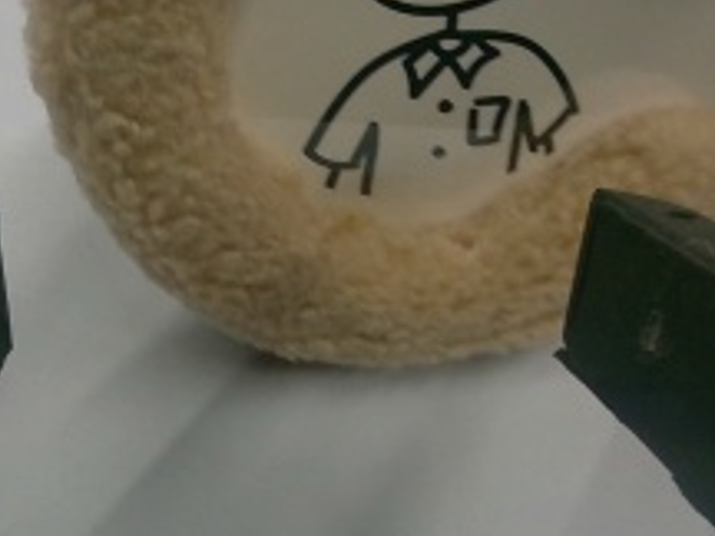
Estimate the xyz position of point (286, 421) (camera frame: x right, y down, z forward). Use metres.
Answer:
(-0.014, 0.029, 0.136)

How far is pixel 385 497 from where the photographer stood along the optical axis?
0.431 ft

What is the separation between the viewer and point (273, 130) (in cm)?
11.2

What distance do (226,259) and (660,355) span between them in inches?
2.37

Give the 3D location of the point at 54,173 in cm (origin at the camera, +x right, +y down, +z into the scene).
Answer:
(-7.2, -2.2, 16.1)

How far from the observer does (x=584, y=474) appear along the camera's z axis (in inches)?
5.55

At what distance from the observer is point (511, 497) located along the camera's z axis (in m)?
0.14

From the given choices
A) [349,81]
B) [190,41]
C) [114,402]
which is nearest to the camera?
[190,41]

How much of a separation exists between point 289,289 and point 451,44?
0.152ft

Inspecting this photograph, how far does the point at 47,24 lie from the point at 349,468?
0.09 meters

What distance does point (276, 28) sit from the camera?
0.10 metres

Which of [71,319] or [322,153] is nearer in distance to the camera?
[322,153]

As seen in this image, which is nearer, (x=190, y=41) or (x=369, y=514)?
(x=190, y=41)

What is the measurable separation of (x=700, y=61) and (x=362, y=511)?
9.7cm

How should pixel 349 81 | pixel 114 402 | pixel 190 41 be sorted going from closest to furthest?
1. pixel 190 41
2. pixel 349 81
3. pixel 114 402

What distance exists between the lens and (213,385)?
13.8 centimetres

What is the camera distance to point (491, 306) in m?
0.14

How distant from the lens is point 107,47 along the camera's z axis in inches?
3.44

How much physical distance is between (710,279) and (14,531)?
11.0 centimetres

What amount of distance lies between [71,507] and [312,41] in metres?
0.09

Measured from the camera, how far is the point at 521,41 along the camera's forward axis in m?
0.12

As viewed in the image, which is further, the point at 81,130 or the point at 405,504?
the point at 405,504

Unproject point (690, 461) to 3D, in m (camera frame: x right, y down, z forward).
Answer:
(0.036, 0.021, 0.086)
